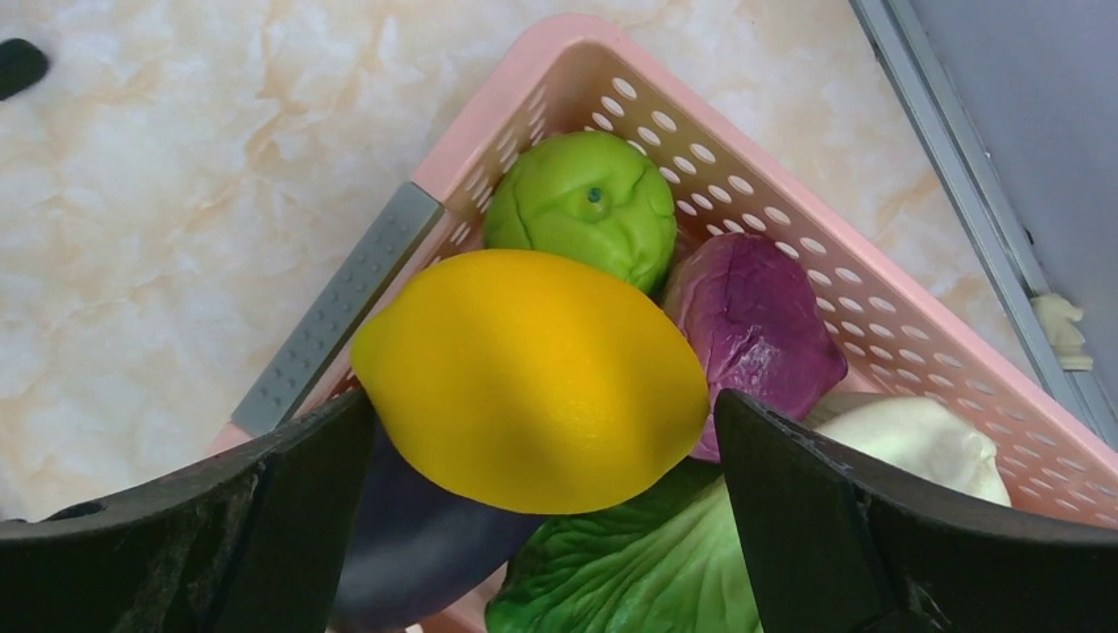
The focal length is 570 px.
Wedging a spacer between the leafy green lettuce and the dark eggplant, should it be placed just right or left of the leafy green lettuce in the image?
Left.
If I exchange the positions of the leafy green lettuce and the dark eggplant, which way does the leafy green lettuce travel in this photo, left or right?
Left.
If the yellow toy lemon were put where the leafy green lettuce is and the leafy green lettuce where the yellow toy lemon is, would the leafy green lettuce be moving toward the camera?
Yes.
